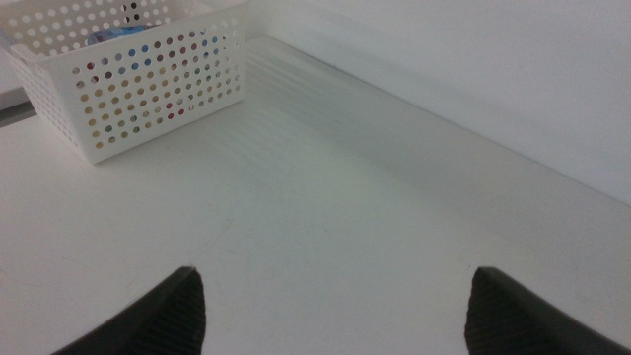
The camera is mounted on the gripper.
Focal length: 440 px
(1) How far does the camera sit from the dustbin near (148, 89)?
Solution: 20.6 in
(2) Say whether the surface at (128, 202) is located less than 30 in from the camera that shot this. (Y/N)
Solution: Y
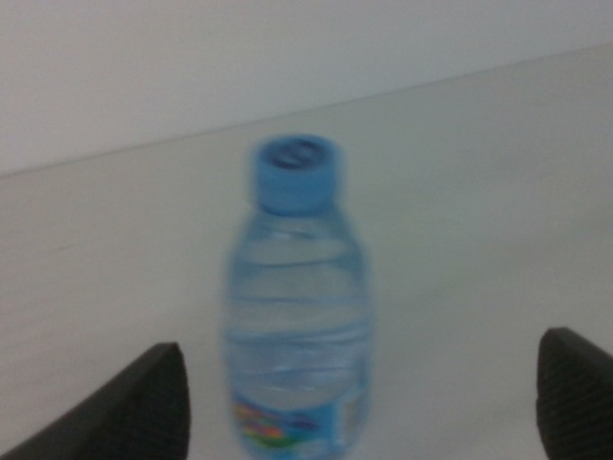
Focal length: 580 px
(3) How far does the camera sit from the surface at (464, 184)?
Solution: 18.4 in
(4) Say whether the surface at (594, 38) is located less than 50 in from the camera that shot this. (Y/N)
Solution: Y
